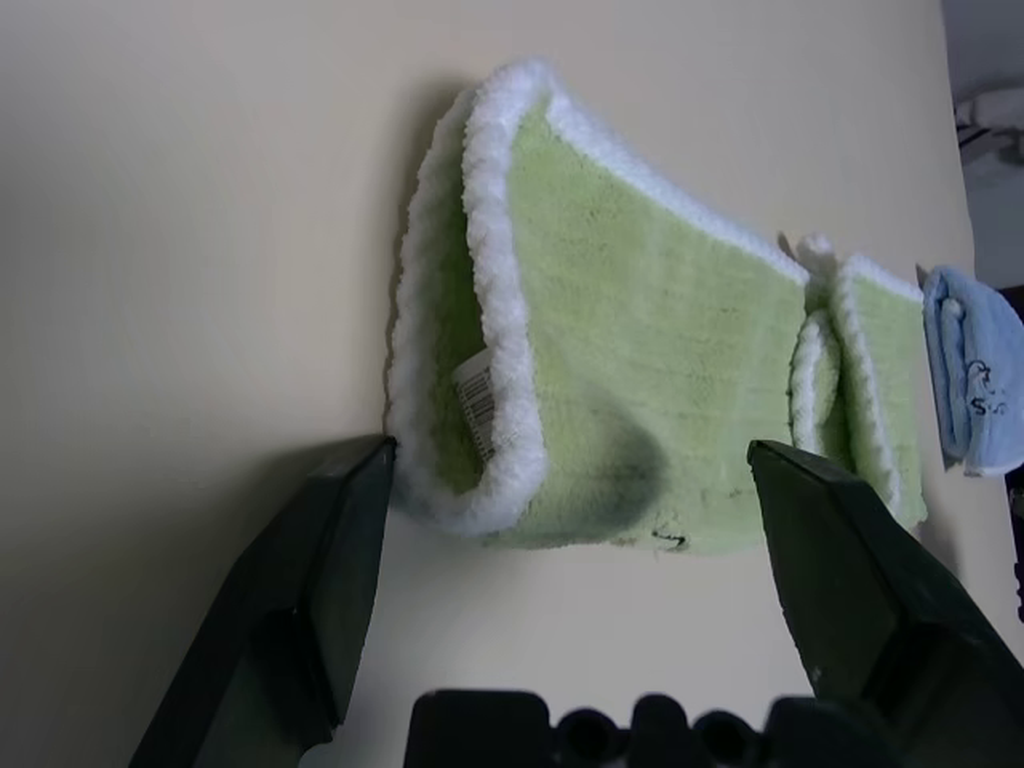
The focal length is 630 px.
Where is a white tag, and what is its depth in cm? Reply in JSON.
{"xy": [471, 376], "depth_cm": 12.4}
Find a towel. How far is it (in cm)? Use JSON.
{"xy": [610, 328], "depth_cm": 16.5}
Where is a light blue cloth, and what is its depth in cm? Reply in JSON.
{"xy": [972, 328], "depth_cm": 49.4}
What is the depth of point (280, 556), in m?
0.08
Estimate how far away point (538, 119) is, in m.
0.14
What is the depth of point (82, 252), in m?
0.10
